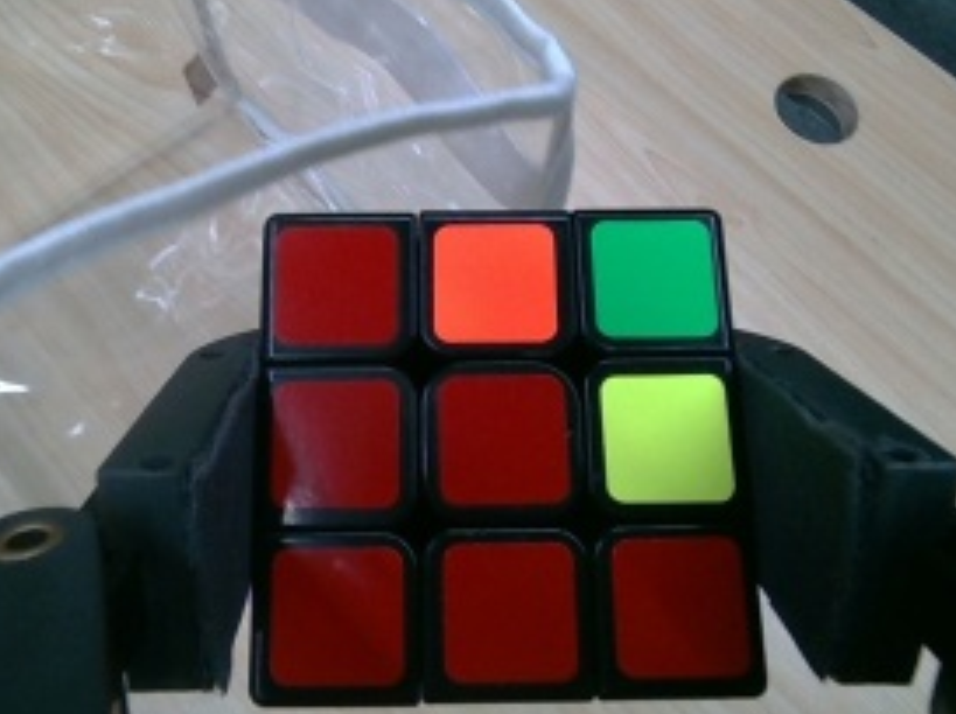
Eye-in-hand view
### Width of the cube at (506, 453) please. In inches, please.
Just about 2.2 in.

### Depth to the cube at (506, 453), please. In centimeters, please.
It's 8.8 cm away.

